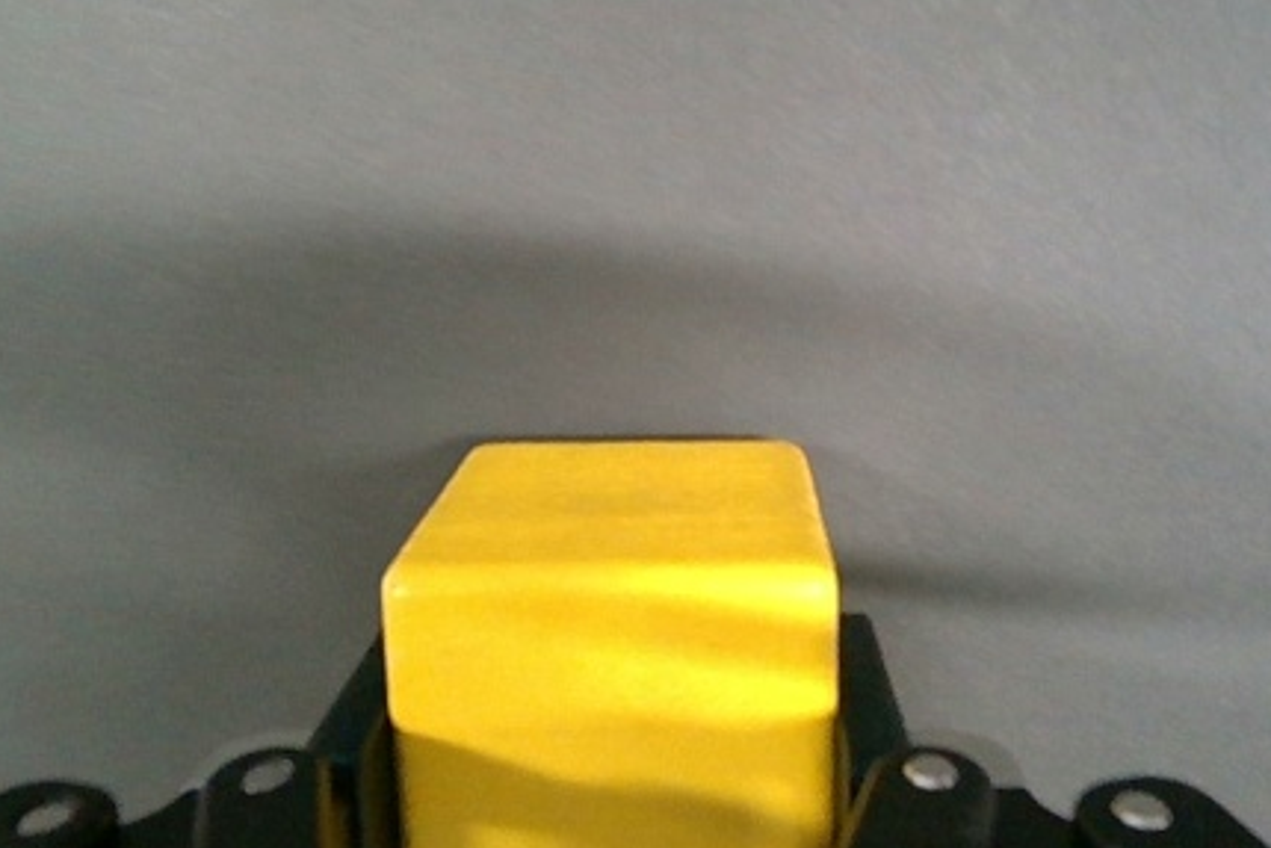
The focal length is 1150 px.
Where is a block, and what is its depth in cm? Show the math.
Location: (607, 740)
Endpoints: (389, 708), (838, 702)
Size in the image = √((838 - 389)² + (708 - 702)²) = 449 px
Real size ≈ 4.9 cm
Distance = focal length × real size / size in the image = 1150 × 4.9 / 449 = 12.6 cm
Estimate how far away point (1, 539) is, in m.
0.184
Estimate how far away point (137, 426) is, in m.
0.181
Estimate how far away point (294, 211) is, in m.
0.177
